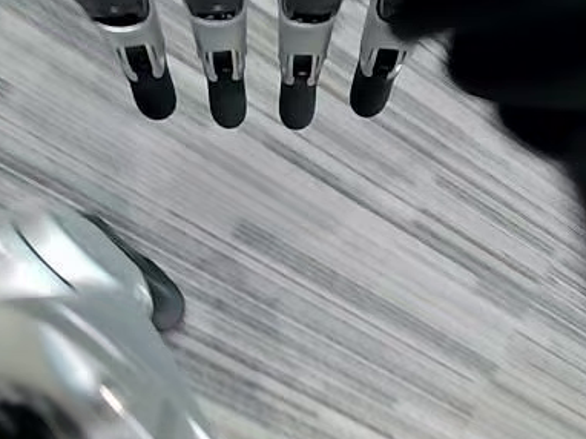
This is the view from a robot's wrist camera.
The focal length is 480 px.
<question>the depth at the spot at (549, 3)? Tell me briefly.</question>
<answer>The depth of the spot at (549, 3) is 8.4 centimetres.</answer>
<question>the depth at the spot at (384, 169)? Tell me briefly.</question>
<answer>The depth of the spot at (384, 169) is 66.6 centimetres.</answer>
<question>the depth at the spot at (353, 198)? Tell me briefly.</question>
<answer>The depth of the spot at (353, 198) is 65.8 centimetres.</answer>
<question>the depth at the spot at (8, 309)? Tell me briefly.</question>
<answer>The depth of the spot at (8, 309) is 26.0 centimetres.</answer>
